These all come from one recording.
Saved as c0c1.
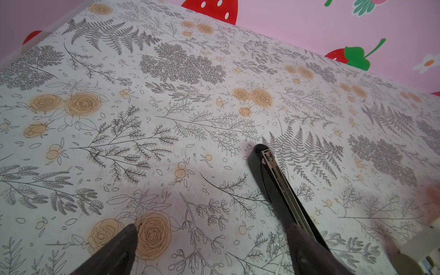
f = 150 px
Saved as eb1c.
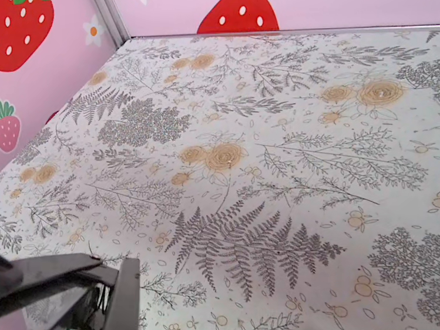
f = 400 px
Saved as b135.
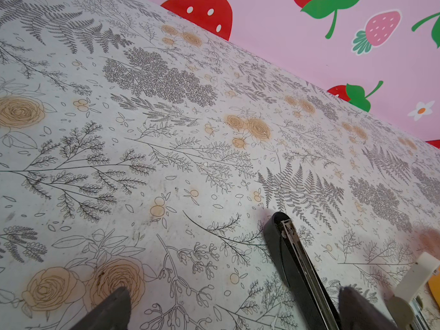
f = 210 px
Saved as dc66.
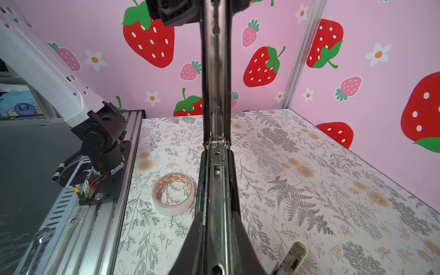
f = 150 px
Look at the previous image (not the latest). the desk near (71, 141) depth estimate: 223mm
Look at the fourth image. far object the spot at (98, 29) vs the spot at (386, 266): the spot at (98, 29)
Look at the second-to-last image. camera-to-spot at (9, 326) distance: 138mm
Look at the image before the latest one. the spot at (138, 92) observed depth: 293mm
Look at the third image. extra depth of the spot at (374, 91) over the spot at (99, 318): 482mm
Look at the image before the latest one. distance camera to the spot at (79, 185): 201mm
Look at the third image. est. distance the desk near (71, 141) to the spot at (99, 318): 193mm
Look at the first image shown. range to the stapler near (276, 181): 181mm
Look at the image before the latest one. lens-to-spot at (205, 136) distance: 291mm
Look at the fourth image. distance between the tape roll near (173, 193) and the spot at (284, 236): 248mm
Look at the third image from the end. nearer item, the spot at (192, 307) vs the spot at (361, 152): the spot at (192, 307)
